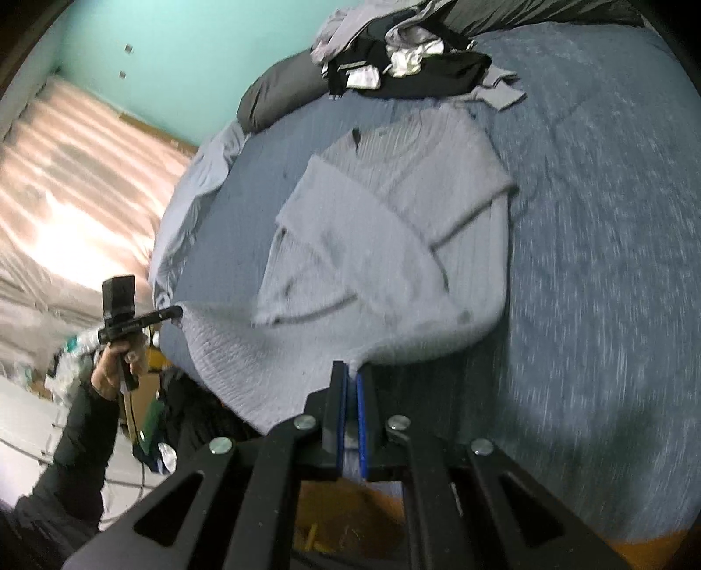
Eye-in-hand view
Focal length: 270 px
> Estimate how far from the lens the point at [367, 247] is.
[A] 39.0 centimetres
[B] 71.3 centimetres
A
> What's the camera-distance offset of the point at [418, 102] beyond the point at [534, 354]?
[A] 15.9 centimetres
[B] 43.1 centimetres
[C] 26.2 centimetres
C
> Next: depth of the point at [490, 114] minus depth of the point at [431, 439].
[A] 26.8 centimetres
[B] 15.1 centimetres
A
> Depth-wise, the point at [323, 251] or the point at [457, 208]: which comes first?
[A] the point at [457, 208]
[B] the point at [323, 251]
A
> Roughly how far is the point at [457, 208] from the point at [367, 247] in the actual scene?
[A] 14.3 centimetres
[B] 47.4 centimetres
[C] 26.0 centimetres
A
